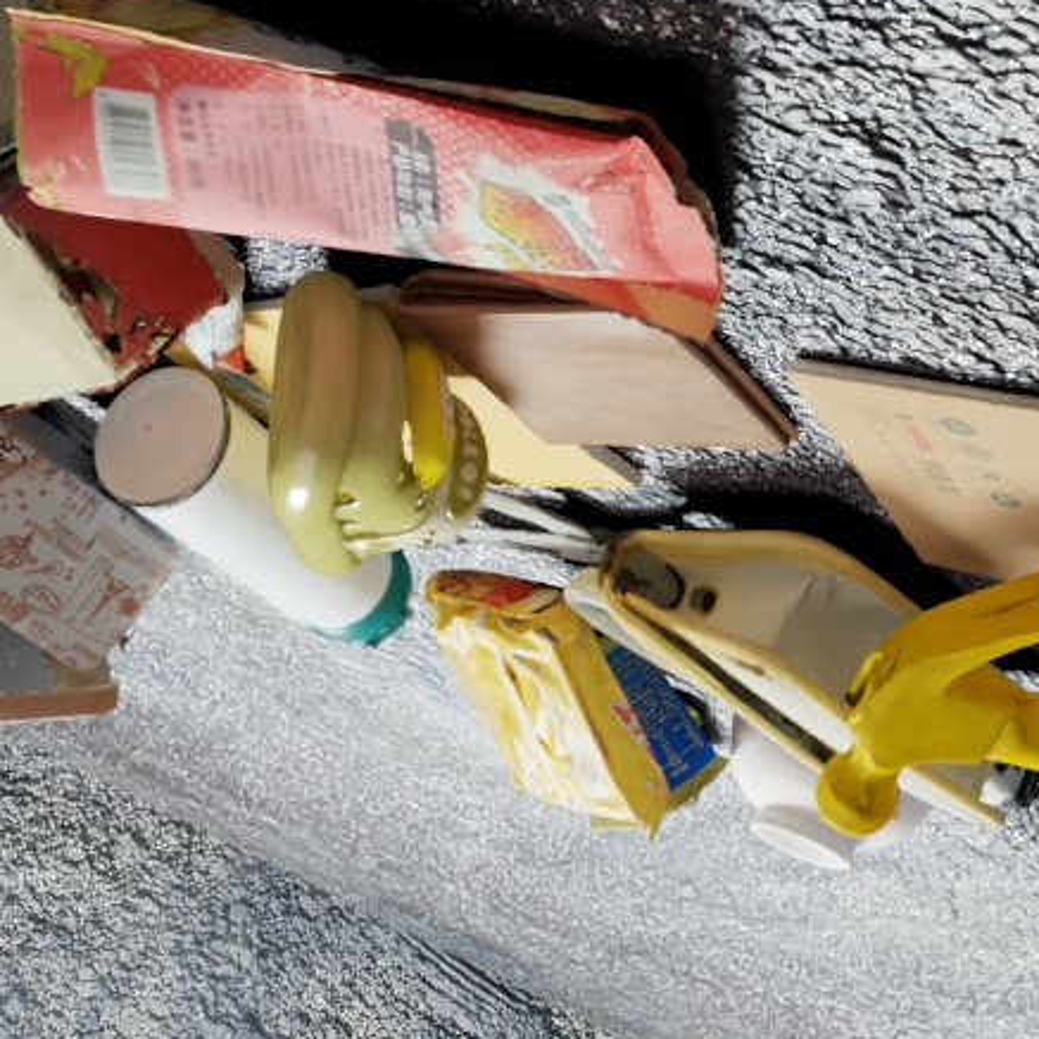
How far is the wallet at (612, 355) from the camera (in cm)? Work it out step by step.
Opposite edges: (399, 311), (795, 433)
Actual span across the view: about 14.6 cm
Apparent span = sqrt((795 - 399)^2 + (433 - 311)^2) = 414 px
Focal length: about 2180 px
Distance from the camera = focal length * actual span / apparent span = 2180 * 14.6 / 414 = 76.9 cm
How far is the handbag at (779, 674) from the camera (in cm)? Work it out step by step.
Opposite edges: (606, 545), (998, 804)
Actual span across the view: about 19.2 cm
Apparent span = sqrt((998 - 606)^2 + (804 - 545)^2) = 470 px
Distance from the camera = focal length * actual span / apparent span = 2180 * 19.2 / 470 = 89.1 cm
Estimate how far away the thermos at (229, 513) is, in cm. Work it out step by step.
Opposite edges: (116, 396), (388, 638)
Actual span across the view: about 17.4 cm
Apparent span = sqrt((388 - 116)^2 + (638 - 396)^2) = 364 px
Distance from the camera = focal length * actual span / apparent span = 2180 * 17.4 / 364 = 104.2 cm
